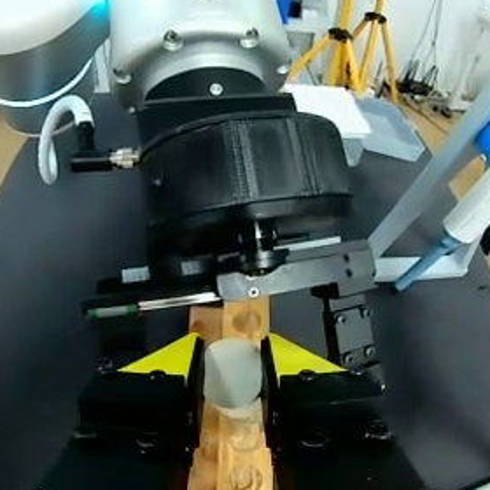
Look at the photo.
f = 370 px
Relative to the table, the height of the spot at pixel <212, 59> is 0.270 meters.
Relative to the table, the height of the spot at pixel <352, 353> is 0.175 meters.
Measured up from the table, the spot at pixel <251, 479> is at 0.085 meters.
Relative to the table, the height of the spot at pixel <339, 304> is 0.187 meters.
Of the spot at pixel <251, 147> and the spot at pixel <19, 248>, the spot at pixel <19, 248> is lower.
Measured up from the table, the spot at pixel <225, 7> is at 0.291 meters.
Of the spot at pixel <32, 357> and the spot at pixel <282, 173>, the spot at pixel <282, 173> is higher.
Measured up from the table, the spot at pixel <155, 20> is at 0.286 meters.
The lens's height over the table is 0.338 meters.
